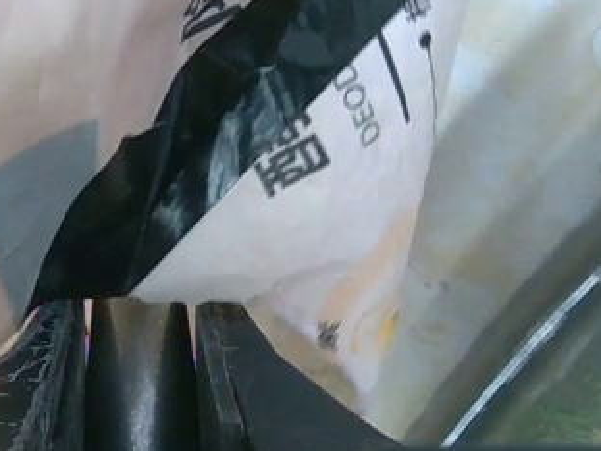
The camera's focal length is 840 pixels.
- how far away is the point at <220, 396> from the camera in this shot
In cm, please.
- Roughly 9.5 cm.
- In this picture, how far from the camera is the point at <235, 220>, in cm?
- Roughly 13.2 cm.
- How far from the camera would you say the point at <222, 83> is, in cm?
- Roughly 13.3 cm.
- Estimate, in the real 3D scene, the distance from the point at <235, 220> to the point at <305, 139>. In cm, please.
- Roughly 1.7 cm.
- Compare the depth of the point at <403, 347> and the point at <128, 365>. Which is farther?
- The point at <403, 347>.
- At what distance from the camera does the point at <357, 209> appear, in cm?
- Roughly 14.7 cm.
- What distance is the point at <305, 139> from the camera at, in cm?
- Roughly 13.6 cm.
